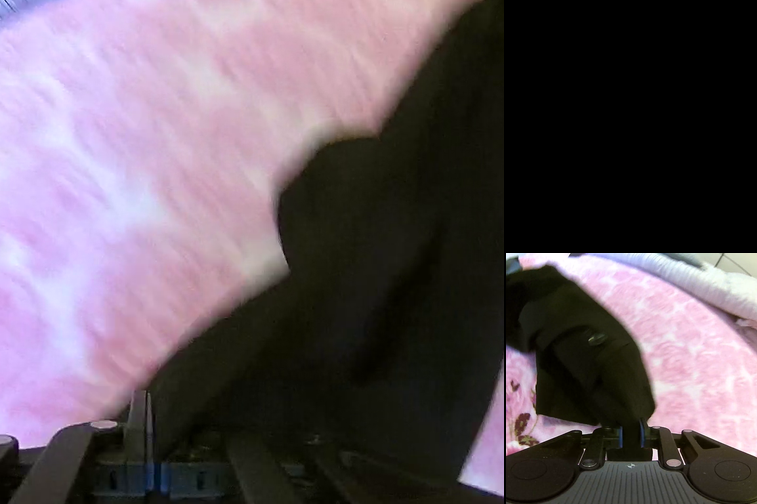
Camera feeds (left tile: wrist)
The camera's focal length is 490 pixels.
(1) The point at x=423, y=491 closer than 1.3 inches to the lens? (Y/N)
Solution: N.
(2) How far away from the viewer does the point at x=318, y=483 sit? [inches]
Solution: 3.2
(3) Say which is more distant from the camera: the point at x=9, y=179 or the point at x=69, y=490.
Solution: point at x=9, y=179
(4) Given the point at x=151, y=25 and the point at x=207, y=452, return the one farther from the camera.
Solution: point at x=151, y=25
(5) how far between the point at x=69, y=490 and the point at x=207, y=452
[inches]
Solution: 1.5
